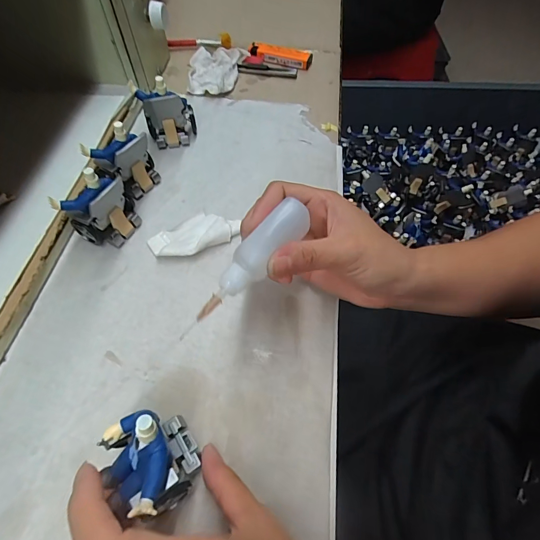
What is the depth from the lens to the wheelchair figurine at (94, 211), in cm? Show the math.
Edge pixels: (83, 170), (138, 226)
Physical size across the line of sight ≈ 6.2 cm
Apparent size = √((138 − 83)² + (226 − 170)²) = 78 px
Focal length ≈ 360 px
Distance = focal length × physical size / apparent size = 360 × 6.2 / 78 = 28.6 cm
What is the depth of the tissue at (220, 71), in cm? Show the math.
Edge pixels: (188, 72), (238, 72)
Physical size across the line of sight ≈ 6.0 cm
Apparent size = 238 − 188 = 50 px
Distance = focal length × physical size / apparent size = 360 × 6.0 / 50 = 43.2 cm
